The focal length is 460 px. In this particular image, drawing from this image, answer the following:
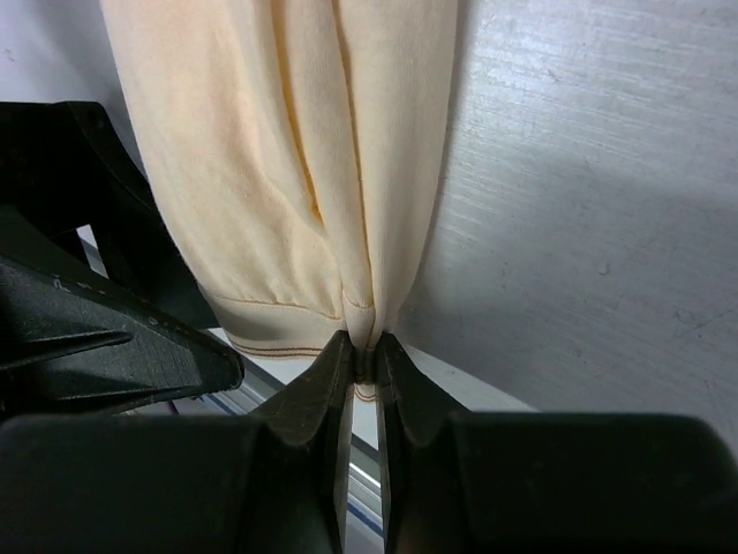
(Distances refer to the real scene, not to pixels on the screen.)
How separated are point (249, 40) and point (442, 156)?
0.050m

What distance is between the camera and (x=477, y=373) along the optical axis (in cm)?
13.8

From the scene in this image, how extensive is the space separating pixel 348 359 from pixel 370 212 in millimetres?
39

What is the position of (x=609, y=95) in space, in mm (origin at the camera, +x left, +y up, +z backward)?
(-40, 30, -75)

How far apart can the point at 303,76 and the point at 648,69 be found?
6.6 centimetres

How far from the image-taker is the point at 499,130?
0.090m

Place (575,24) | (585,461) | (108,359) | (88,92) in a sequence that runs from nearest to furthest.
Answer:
(585,461) < (575,24) < (108,359) < (88,92)

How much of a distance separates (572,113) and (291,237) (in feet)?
0.273

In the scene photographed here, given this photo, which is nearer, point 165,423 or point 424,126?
point 165,423

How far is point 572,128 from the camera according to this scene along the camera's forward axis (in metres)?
0.081

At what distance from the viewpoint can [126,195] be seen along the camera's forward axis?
0.601 feet

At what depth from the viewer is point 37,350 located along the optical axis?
0.458 feet

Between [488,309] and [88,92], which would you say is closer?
[488,309]

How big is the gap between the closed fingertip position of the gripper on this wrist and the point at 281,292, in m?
0.029

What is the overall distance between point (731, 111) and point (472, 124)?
0.042 metres

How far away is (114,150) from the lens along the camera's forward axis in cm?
18.9

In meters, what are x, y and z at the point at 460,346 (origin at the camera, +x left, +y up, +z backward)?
(-0.028, -0.021, -0.136)

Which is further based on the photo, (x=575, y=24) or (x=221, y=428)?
(x=575, y=24)

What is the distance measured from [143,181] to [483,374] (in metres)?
0.159

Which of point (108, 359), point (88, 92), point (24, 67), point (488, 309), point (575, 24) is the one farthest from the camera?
point (24, 67)

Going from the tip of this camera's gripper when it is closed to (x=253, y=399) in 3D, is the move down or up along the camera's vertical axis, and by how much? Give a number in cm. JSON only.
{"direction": "down", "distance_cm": 6.3}

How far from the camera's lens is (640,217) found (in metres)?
0.083

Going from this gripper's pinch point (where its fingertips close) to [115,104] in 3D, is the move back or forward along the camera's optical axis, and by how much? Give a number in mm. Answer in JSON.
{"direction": "forward", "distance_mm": 39}

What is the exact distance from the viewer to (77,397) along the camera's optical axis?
147mm

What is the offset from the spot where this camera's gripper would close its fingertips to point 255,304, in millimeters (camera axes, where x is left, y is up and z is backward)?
(36, 9, -10)

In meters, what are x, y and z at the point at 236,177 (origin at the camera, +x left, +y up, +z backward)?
(0.037, 0.028, -0.129)

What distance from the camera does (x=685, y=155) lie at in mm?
73
